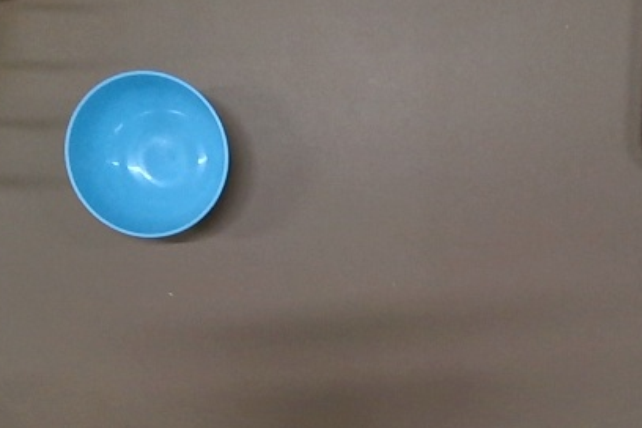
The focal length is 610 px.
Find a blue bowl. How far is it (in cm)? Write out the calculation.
Location: (145, 150)
Opposite edges: (147, 71), (147, 236)
Span in pixels = 236 - 71 = 165 px
Actual span ≈ 13.4 cm
Distance = focal length × actual span / span in pixels = 610 × 13.4 / 165 = 49.5 cm
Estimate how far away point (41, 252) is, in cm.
55.3
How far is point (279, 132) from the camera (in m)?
0.538
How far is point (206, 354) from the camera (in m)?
0.564
